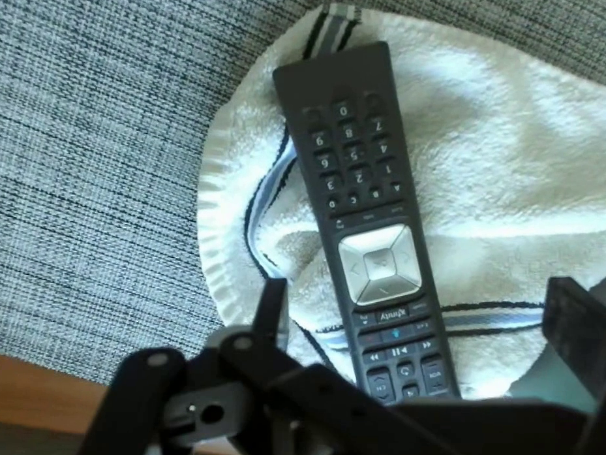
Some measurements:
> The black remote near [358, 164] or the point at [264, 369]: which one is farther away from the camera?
The black remote near [358, 164]
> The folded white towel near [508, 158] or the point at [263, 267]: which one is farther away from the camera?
The point at [263, 267]
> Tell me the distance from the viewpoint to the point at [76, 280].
Around 26.0 centimetres
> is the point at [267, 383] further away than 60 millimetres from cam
Yes
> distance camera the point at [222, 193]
Around 21.8 centimetres
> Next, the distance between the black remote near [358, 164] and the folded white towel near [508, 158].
Around 7.1 centimetres
